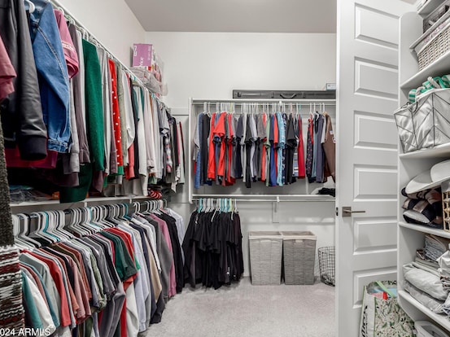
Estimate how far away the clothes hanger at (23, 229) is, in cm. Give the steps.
Edges: (19, 213), (27, 250)
True size ≈ 16.9 cm
Size in pixels = sqrt((27 - 19)^2 + (250 - 213)^2) = 38 px
Focal length ≈ 270 px
Distance = focal length * true size / size in pixels = 270 * 16.9 / 38 = 120.1 cm
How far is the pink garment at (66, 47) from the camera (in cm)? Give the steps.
Edges: (60, 10), (75, 75)
True size ≈ 28.7 cm
Size in pixels = sqrt((75 - 60)^2 + (75 - 10)^2) = 67 px
Distance = focal length * true size / size in pixels = 270 * 28.7 / 67 = 115.7 cm
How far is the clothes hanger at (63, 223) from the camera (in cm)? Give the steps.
Edges: (57, 211), (68, 239)
True size ≈ 16.8 cm
Size in pixels = sqrt((68 - 57)^2 + (239 - 211)^2) = 30 px
Distance = focal length * true size / size in pixels = 270 * 16.8 / 30 = 151.2 cm
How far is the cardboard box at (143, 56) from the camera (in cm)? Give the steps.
Edges: (142, 43), (142, 66)
True size ≈ 23.6 cm
Size in pixels = 66 - 43 = 23 px
Distance = focal length * true size / size in pixels = 270 * 23.6 / 23 = 277.0 cm
